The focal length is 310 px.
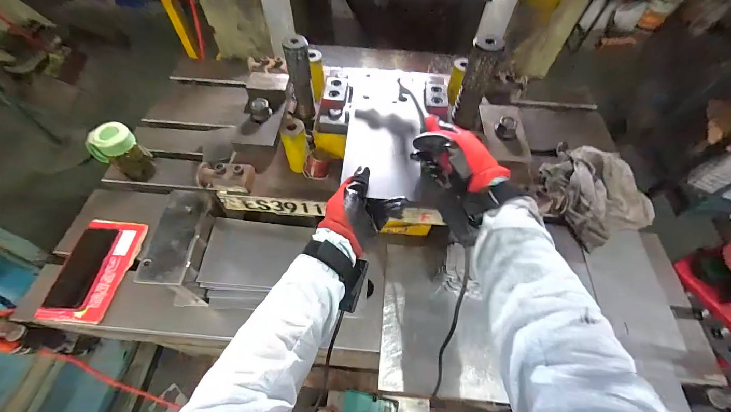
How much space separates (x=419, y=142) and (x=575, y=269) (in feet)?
1.600

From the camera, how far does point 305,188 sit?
0.574 metres

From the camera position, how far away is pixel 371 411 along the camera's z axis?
109.7 cm

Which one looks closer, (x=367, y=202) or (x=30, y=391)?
(x=367, y=202)

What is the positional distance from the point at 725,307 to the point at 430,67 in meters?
1.202

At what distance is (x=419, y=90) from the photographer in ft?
1.885

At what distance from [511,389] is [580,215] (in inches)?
20.93

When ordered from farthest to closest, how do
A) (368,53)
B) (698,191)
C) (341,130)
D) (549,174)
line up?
(698,191) > (368,53) > (549,174) > (341,130)

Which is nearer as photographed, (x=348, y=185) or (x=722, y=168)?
(x=348, y=185)

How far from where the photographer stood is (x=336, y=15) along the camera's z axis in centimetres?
211.6

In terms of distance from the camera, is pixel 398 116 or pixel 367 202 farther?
pixel 398 116

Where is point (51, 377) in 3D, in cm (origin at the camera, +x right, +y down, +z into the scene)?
(-90.9, 49.5, 89.6)

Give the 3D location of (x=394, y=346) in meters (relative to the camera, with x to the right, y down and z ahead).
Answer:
(0.050, 0.245, 0.540)

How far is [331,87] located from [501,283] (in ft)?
1.427

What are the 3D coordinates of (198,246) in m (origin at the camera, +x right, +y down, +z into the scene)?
(-0.278, 0.068, 0.515)

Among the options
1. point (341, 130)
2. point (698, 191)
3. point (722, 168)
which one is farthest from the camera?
point (698, 191)

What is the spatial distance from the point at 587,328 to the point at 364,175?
0.308 metres

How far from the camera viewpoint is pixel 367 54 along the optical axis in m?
1.330

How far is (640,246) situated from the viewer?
0.646 meters

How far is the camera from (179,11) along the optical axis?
101.9 centimetres

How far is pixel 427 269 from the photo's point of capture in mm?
615

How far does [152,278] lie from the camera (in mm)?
458

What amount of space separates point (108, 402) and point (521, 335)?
1.579 metres
